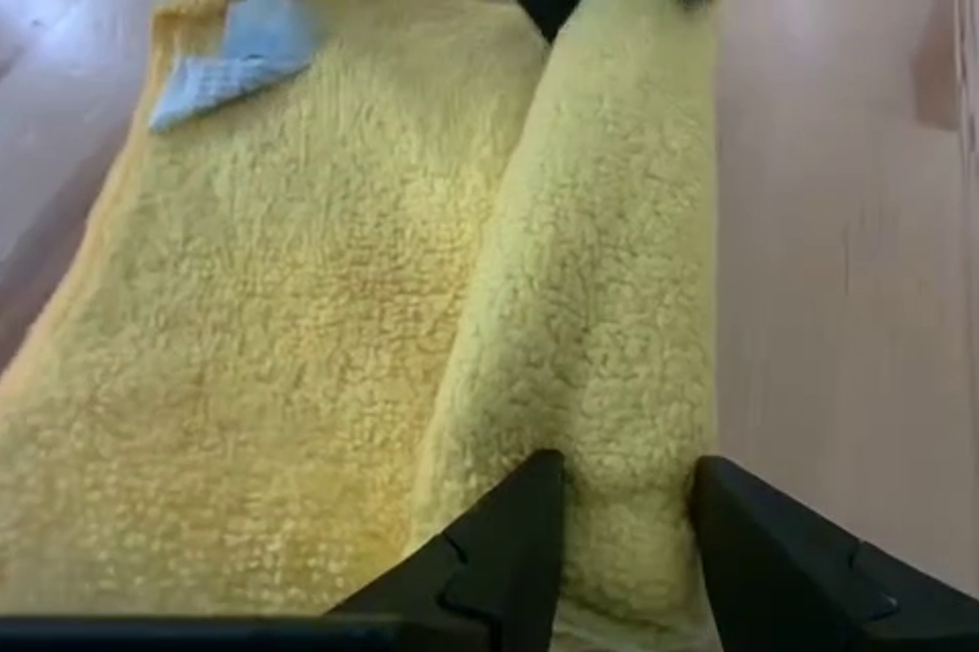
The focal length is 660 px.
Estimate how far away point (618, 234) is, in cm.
11.3
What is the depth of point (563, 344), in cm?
10.6
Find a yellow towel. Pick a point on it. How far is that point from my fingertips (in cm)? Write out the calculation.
Where the fingertips would meet: pixel (641, 489), depth: about 11.0 cm
Yellow towel: pixel (381, 299), depth: about 12.6 cm
Ahead = object depth - fingertip depth = 12.6 - 11.0 = 1.6 cm
Right of the fingertips: about -4.8 cm
Down from the fingertips: about -3.3 cm
Distance = sqrt(ahead^2 + right^2 + down^2) = sqrt(1.6^2 + (-4.8)^2 + (-3.3)^2) = 6.0 cm
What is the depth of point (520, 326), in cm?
10.6
